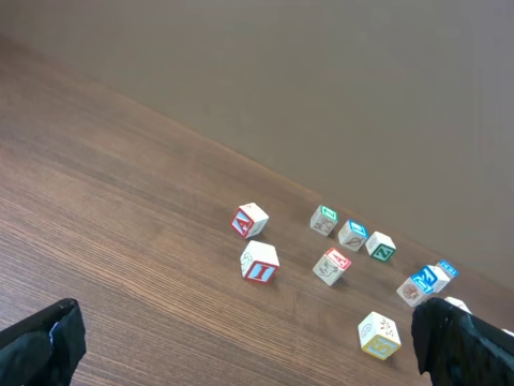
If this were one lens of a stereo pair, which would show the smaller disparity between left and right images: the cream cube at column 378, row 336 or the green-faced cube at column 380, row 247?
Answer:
The green-faced cube.
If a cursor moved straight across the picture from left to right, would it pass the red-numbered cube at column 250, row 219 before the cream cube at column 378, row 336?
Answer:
Yes.
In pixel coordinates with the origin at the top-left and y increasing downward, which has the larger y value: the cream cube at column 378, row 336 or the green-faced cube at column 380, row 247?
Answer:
The cream cube.
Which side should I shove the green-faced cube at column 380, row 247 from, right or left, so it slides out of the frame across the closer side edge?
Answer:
Left.
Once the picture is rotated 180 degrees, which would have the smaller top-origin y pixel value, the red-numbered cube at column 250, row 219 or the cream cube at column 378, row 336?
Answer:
The cream cube.
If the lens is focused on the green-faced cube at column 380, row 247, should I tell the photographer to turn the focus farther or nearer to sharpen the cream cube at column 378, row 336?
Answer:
Nearer.
